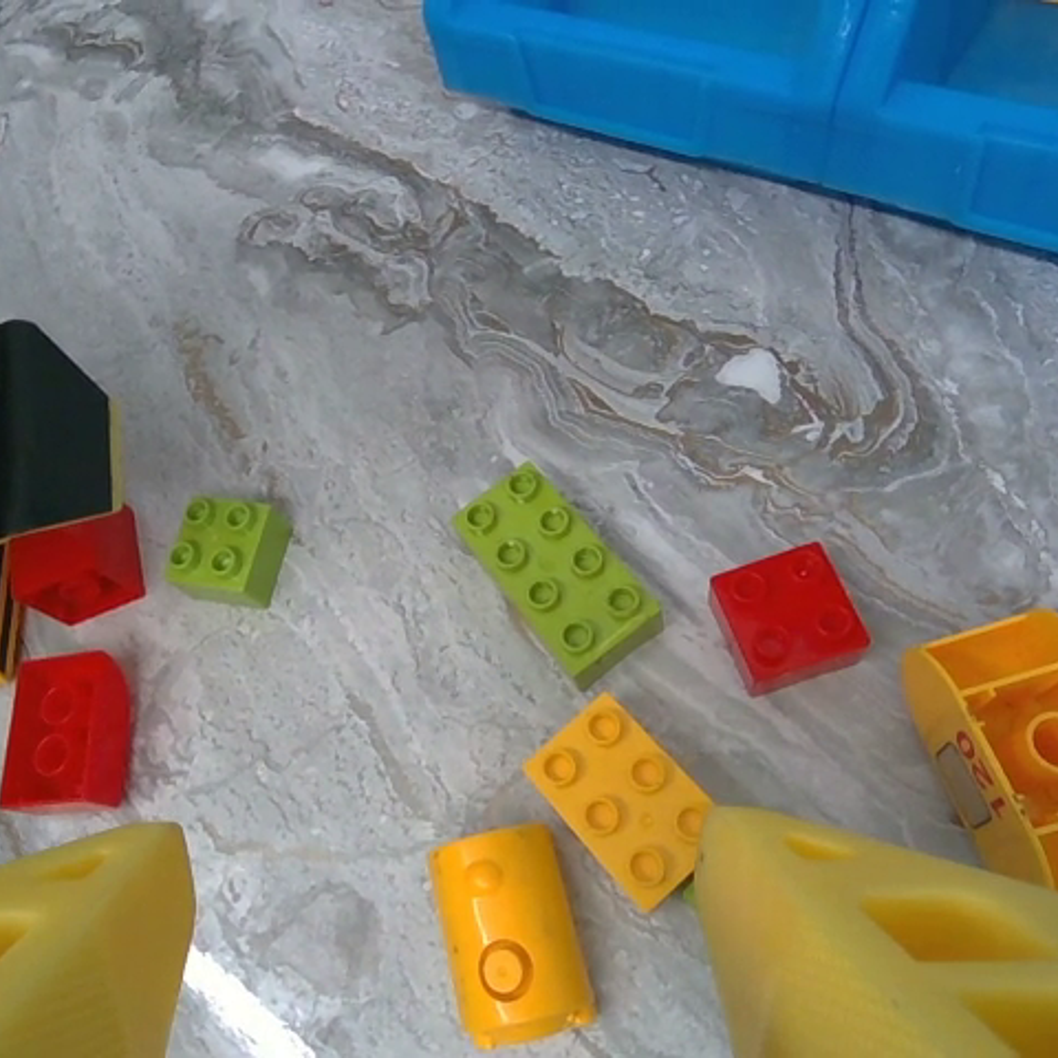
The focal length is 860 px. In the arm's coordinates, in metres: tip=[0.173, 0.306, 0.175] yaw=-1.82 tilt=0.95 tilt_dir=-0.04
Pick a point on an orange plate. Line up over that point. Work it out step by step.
Orange plate: pixel (616, 796)
Going straight down, the gripper lands at: (608, 921)
Offset right in the image ≈ 0.007 m
Offset up in the image ≈ 0.029 m
Image right, in the arm's axes = (cos(yaw), sin(yaw)) = (cos(-1.82), sin(-1.82)) = (-0.247, -0.969)
Image up, in the arm's axes = (-sin(yaw), cos(yaw)) = (0.969, -0.247)
Move = offset right × image right + offset up × image up = 0.007 × (-0.247, -0.969) + 0.029 × (0.969, -0.247) = (0.026, -0.014) m
Goal = tip + move = (0.173, 0.306) + (0.026, -0.014) = (0.199, 0.292) m
Distance to move = √(0.026² + (-0.014)²) = 0.030 m
Already lined up (within 0.02 m)? 0.030 ≥ 0.02, so no
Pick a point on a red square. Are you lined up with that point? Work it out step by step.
Red square: pixel (790, 620)
Going straight down, the gripper lands at: (608, 921)
Offset right in the image ≈ 0.057 m
Offset up in the image ≈ 0.070 m
Image right, in the arm's axes = (cos(yaw), sin(yaw)) = (cos(-1.82), sin(-1.82)) = (-0.247, -0.969)
Image up, in the arm's axes = (-sin(yaw), cos(yaw)) = (0.969, -0.247)
Move = offset right × image right + offset up × image up = 0.057 × (-0.247, -0.969) + 0.070 × (0.969, -0.247) = (0.054, -0.073) m
Goal = tip + move = (0.173, 0.306) + (0.054, -0.073) = (0.227, 0.233) m
Distance to move = √(0.054² + (-0.073)²) = 0.091 m
Lined up (within 0.02 m)? 0.091 ≥ 0.02, so no
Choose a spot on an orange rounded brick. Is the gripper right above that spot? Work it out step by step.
Orange rounded brick: pixel (514, 962)
Going straight down, the gripper lands at: (608, 921)
Offset right in the image ≈ -0.019 m
Offset up in the image ≈ -0.009 m
Image right, in the arm's axes = (cos(yaw), sin(yaw)) = (cos(-1.82), sin(-1.82)) = (-0.247, -0.969)
Image up, in the arm's axes = (-sin(yaw), cos(yaw)) = (0.969, -0.247)
Move = offset right × image right + offset up × image up = -0.019 × (-0.247, -0.969) + (-0.009) × (0.969, -0.247) = (-0.004, 0.021) m
Goal = tip + move = (0.173, 0.306) + (-0.004, 0.021) = (0.169, 0.327) m
Distance to move = √((-0.004)² + 0.021²) = 0.021 m
Lined up (within 0.02 m)? 0.021 ≥ 0.02, so no
